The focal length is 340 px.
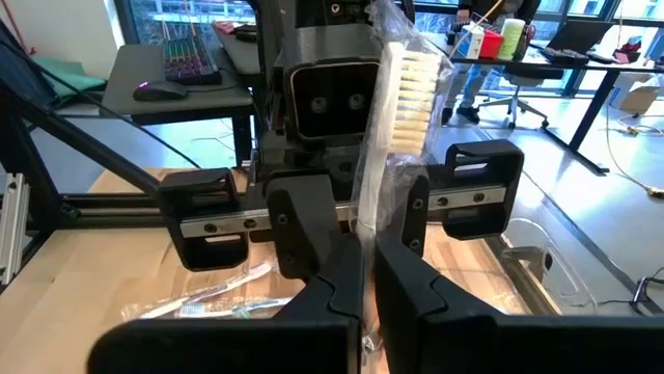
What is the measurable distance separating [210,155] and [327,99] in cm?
233.8

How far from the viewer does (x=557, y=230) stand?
1968 millimetres

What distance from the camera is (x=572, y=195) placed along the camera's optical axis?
225.2 centimetres

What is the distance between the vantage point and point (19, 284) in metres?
0.450

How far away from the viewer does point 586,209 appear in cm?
212.5

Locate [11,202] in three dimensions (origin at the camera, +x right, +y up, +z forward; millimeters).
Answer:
(-463, -22, 470)

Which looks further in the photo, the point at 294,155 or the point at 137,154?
the point at 137,154

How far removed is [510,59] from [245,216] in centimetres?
225.0

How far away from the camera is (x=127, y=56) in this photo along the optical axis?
1.074 m

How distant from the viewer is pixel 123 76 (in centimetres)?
91.8

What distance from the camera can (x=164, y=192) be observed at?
0.167 meters

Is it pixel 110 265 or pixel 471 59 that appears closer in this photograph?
pixel 110 265

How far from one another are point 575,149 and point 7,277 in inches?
133.39

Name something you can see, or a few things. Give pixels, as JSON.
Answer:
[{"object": "clear sleeve", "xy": [399, 94]}]

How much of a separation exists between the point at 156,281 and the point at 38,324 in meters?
0.131

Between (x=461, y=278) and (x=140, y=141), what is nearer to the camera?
(x=461, y=278)

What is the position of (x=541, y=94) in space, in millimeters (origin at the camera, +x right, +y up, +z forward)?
(2189, 999, 3607)

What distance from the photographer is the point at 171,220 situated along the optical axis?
0.170m
